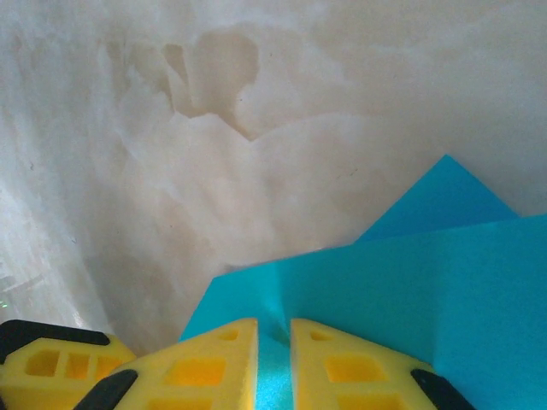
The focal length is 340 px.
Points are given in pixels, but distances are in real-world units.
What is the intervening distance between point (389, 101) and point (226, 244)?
6.4 cm

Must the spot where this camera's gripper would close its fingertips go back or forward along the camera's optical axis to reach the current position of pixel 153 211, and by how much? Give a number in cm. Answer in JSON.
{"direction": "forward", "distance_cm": 3.5}

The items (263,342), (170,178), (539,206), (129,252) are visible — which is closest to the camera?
(539,206)

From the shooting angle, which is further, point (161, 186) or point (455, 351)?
point (161, 186)

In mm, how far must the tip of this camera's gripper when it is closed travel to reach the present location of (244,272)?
20

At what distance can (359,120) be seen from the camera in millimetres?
74

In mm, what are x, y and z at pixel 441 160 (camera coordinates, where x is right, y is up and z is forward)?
(33, 9, 65)

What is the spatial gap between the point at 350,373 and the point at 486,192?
0.05 metres

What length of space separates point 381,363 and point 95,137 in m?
0.14

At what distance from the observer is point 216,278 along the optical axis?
0.11 metres

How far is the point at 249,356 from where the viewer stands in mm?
70

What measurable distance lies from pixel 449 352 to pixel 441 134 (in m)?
0.04

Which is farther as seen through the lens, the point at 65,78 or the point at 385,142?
the point at 65,78

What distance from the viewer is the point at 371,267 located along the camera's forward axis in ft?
0.24

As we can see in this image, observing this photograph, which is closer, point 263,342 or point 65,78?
point 263,342

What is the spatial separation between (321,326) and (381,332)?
0.052ft

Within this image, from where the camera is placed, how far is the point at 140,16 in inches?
4.45

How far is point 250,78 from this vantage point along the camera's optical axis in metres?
0.09

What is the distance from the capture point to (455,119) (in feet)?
0.21

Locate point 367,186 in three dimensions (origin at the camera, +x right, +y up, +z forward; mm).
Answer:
(21, 5, 76)

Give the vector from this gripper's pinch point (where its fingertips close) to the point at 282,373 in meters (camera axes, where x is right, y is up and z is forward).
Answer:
(0.002, -0.011, 0.000)

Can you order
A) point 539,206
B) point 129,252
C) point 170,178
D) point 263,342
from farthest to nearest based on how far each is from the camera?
point 129,252 → point 170,178 → point 263,342 → point 539,206

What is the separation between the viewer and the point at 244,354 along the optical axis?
0.07 metres

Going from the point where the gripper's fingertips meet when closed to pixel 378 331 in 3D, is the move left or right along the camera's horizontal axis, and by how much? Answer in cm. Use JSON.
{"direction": "right", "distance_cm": 2.2}

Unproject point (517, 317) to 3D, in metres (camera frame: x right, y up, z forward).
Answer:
(0.042, -0.019, 0.057)

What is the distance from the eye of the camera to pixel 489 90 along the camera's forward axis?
59 mm

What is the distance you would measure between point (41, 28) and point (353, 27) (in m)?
0.16
